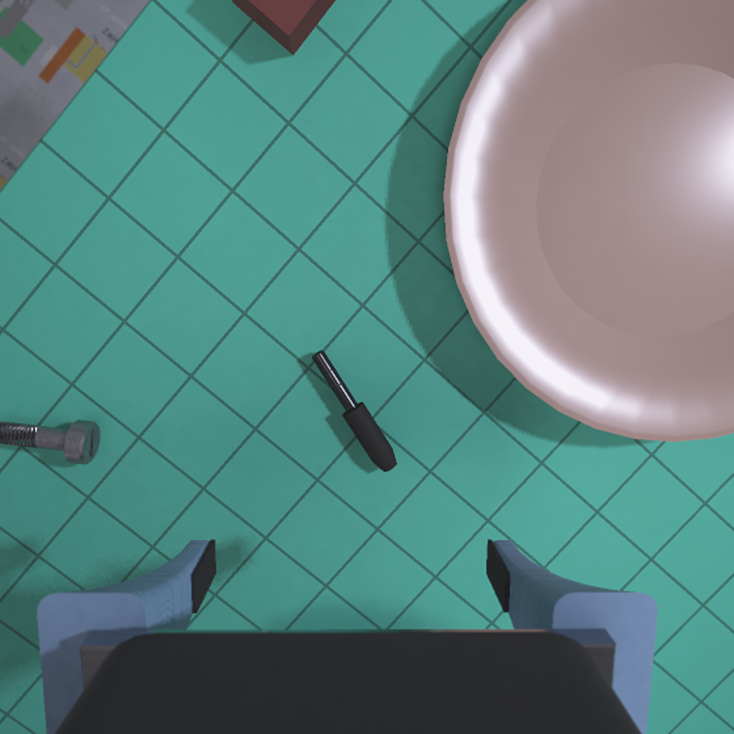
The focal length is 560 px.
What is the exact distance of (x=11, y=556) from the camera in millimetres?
260

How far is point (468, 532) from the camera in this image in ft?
0.88

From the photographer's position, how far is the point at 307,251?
0.25 m

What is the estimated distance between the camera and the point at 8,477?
255mm

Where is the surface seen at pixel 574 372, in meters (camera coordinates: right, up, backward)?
(0.090, -0.003, -0.242)

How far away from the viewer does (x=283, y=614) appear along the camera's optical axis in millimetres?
269

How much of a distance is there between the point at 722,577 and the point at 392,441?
179 mm

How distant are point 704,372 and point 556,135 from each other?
124 mm

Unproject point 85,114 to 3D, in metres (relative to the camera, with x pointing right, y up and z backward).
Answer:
(-0.118, 0.106, -0.235)

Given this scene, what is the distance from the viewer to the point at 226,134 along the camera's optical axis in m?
0.24

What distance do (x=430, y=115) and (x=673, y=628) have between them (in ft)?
0.89

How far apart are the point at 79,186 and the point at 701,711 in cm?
39.1

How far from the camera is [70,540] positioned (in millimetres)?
260

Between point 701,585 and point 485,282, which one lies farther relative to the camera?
point 701,585

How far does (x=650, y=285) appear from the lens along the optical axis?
250mm

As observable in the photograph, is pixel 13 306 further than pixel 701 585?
No

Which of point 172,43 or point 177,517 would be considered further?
point 177,517

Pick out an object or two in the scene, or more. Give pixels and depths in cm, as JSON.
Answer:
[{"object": "plug", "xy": [358, 417], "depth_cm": 24.6}, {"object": "bolt", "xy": [70, 441], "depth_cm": 23.5}, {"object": "plate", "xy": [604, 211], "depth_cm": 24.5}]
